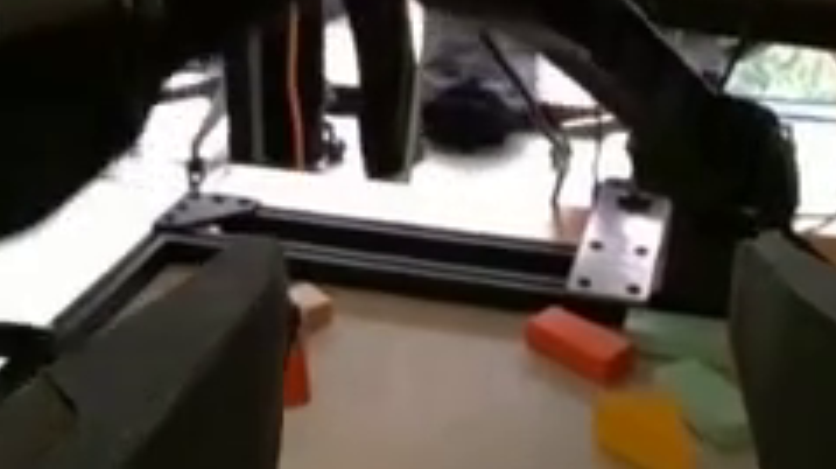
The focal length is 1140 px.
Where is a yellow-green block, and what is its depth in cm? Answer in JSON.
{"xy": [711, 407], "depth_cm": 60.6}
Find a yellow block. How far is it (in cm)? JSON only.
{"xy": [641, 439], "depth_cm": 58.5}
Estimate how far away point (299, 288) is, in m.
0.73
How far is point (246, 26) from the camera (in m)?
0.35
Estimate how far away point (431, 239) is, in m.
0.80
